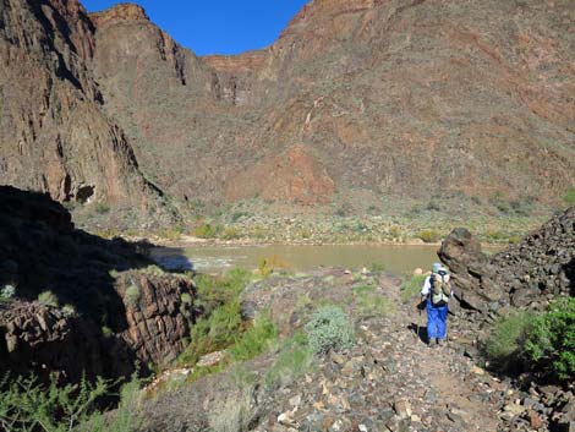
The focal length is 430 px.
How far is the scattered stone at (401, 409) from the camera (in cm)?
434.8
